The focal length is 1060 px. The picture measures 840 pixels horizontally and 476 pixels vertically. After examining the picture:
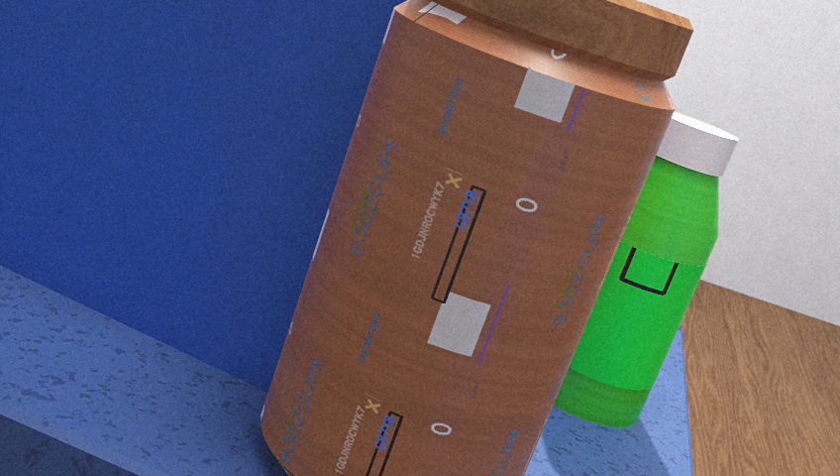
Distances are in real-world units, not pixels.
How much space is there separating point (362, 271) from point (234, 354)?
8.1 centimetres

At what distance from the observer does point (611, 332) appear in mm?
357

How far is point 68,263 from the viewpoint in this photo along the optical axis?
0.318 metres

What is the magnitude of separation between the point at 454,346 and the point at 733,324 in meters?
2.884

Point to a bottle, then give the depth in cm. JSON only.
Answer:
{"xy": [650, 278], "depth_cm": 35.0}

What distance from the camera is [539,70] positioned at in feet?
0.724

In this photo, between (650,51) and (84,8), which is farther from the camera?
(84,8)

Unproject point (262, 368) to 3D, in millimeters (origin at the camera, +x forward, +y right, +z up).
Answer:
(305, -45, -37)

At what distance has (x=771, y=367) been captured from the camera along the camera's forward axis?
2708 millimetres

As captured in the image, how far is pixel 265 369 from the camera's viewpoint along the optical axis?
305mm

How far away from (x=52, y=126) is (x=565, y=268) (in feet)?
0.534

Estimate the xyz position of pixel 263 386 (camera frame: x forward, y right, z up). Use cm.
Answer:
(30.6, -4.5, -4.3)

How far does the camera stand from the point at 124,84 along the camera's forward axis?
0.302 meters

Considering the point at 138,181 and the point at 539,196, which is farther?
the point at 138,181

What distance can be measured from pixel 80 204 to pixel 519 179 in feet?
0.489

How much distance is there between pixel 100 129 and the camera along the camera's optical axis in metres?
0.307

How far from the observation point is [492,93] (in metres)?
0.223
